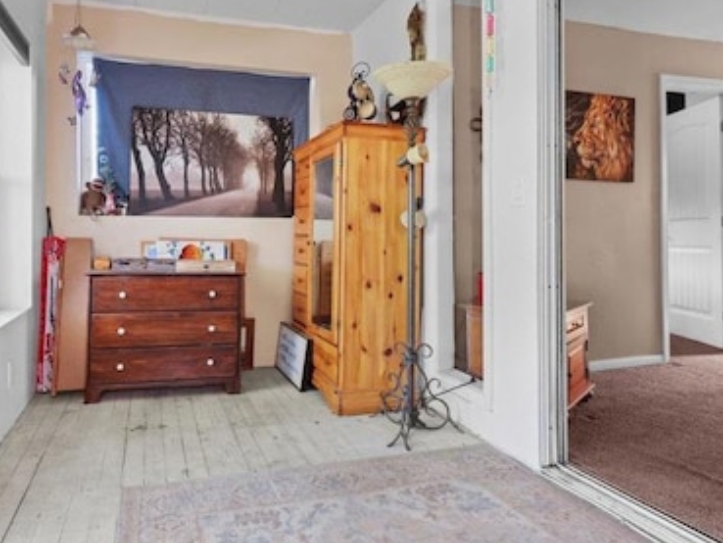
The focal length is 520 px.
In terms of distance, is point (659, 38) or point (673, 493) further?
point (659, 38)

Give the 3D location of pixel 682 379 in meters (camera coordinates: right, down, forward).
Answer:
(2.07, 0.69, 3.81)

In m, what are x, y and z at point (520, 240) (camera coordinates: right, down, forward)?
(0.66, -0.15, 2.33)

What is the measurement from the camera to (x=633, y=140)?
4.06 m

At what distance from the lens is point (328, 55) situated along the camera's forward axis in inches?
149

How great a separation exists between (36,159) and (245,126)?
1.40 metres

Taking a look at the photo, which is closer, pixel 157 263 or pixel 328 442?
pixel 328 442

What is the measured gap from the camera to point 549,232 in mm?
2237

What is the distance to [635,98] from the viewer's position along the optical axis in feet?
13.4

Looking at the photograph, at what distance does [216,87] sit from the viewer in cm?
347

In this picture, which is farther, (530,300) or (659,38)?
(659,38)

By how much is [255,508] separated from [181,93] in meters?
2.72

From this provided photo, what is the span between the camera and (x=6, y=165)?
258 centimetres

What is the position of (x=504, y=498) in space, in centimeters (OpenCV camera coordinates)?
(50, 82, 204)

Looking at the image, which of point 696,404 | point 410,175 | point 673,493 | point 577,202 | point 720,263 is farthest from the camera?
point 720,263

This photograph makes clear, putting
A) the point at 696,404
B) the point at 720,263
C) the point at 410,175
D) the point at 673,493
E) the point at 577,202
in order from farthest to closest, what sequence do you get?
the point at 720,263 → the point at 577,202 → the point at 696,404 → the point at 410,175 → the point at 673,493

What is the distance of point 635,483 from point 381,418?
1166mm

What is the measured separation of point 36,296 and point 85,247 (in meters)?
0.41

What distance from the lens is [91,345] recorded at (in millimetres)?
2811

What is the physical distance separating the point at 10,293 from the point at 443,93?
2656 mm

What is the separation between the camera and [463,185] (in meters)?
3.22

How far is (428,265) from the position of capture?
310cm

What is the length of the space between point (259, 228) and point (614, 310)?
8.59 ft
